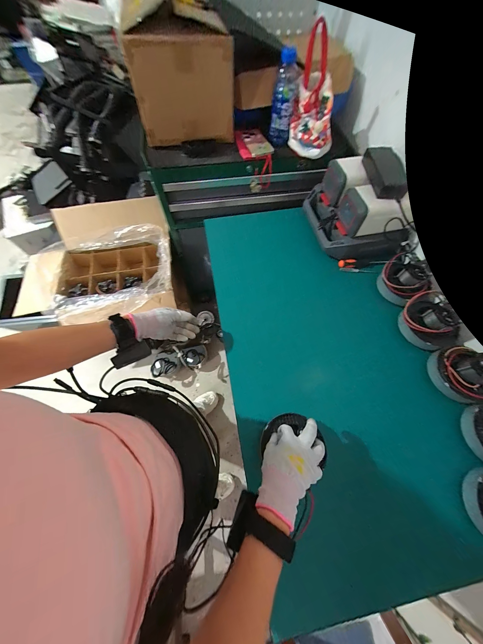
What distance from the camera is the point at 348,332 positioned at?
28.93 inches

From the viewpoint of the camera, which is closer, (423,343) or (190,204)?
(423,343)

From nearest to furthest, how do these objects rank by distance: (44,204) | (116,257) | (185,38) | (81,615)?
(81,615)
(185,38)
(116,257)
(44,204)

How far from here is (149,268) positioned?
116.0 cm

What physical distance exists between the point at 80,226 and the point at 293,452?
1.359 metres

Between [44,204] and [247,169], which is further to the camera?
[44,204]

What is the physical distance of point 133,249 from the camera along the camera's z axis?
119.6cm

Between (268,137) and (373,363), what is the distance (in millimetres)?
843

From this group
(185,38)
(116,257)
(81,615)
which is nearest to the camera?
(81,615)

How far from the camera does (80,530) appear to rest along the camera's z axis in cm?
15.2

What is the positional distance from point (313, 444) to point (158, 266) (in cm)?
109.5

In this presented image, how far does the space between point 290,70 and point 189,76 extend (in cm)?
29.0

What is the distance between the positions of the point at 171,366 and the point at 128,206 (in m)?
0.849

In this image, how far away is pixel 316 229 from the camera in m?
0.719

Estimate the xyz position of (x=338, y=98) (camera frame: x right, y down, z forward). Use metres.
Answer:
(0.351, -0.813, 0.799)

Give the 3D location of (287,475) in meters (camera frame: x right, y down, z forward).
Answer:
(0.067, 0.225, 0.323)

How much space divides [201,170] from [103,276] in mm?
745

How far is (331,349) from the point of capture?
2.509 ft

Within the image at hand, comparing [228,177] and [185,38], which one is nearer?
[185,38]

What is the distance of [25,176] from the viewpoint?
173.8cm

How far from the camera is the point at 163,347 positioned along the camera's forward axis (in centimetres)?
123.9

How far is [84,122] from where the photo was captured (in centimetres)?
114.3

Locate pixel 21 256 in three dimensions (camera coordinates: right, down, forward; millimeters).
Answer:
(-1597, -473, 1596)
